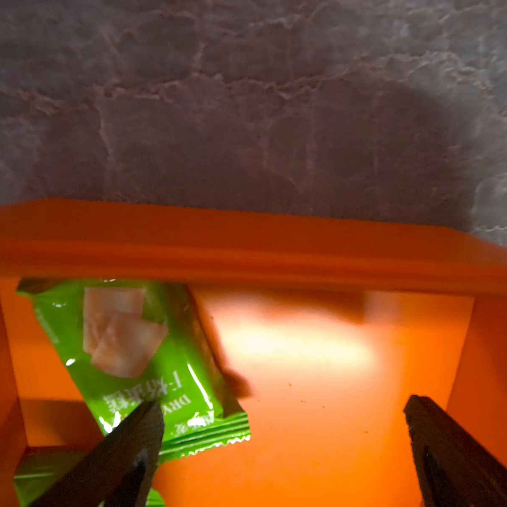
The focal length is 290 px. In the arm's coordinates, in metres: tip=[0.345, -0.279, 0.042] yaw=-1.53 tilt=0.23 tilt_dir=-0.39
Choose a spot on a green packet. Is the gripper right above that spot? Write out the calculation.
Green packet: pixel (180, 379)
Going straight down, the gripper lands at: (280, 362)
Error right in the image ≈ -0.037 m
Error up in the image ≈ 0.008 m (measured in the arm's xy plane; from this camera angle, the point appears below the landing spot)
Image right, in the arm's axes = (cos(yaw), sin(yaw)) = (cos(-1.53), sin(-1.53)) = (0.041, -0.999)
Image up, in the arm's axes = (-sin(yaw), cos(yaw)) = (0.999, 0.041)
Move = error right × image right + error up × image up = -0.037 × (0.041, -0.999) + 0.008 × (0.999, 0.041) = (0.006, 0.037) m
New position = tip + move = (0.345, -0.279) + (0.006, 0.037) = (0.351, -0.242) m
Distance to move = √(0.006² + 0.037²) = 0.037 m
Lined up (within 0.02 m)? 0.037 ≥ 0.02, so no
